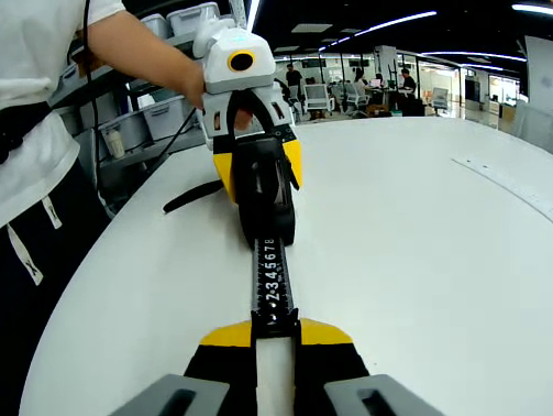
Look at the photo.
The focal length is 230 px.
1. Is the point at (97, 304) further away from the camera than the point at (343, 206)?
Nope.
2. Of the two, the point at (207, 345) and the point at (211, 282), which is closest to the camera?
The point at (207, 345).
3. What's the distance to the point at (450, 162) from the camera position?
Around 304 mm.
4. Looking at this photo, is the point at (303, 256) or the point at (321, 20) farther from where the picture was taken?
The point at (321, 20).
5. Give the 3D distance separating the point at (303, 256) and the point at (450, 162).
Around 319 mm.
